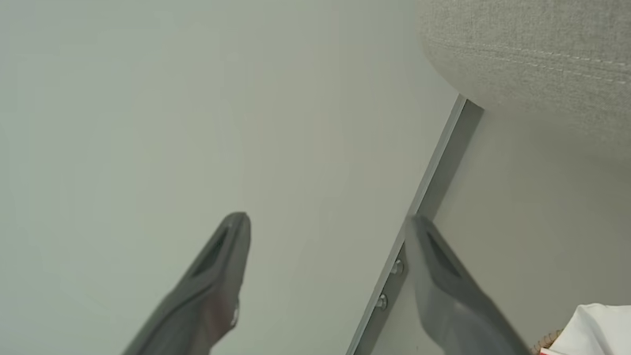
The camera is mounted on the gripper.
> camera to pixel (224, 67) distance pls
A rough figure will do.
Approx. 0.63 metres.
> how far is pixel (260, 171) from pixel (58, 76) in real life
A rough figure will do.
Approx. 0.35 metres.
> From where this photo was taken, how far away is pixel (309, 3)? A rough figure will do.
Approx. 0.62 metres.
